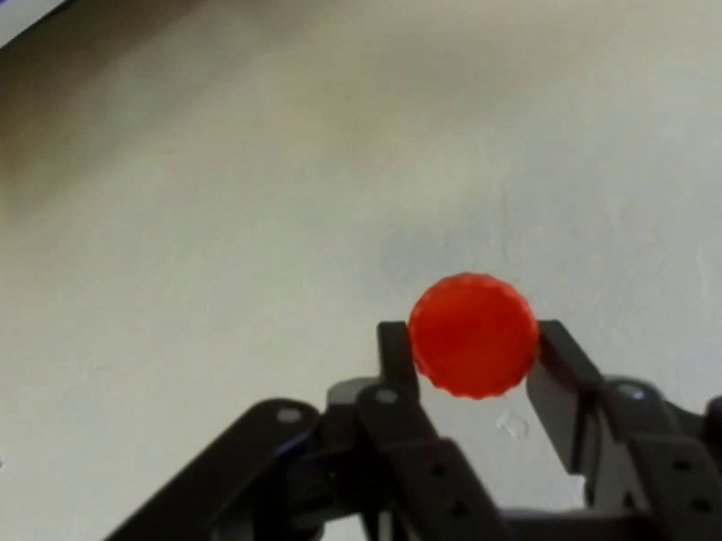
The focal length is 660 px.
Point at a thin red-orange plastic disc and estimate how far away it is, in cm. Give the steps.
Position in the image: (473, 332)
Opposite edges: (409, 336), (538, 336)
Size in pixels = 538 − 409 = 129 px
Actual size ≈ 3.0 cm
Distance from the camera = focal length × actual size ÷ size in pixels = 660 × 3.0 ÷ 129 = 15.3 cm
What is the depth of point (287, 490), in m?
0.11
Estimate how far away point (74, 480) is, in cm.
30.8
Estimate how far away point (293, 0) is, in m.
0.42
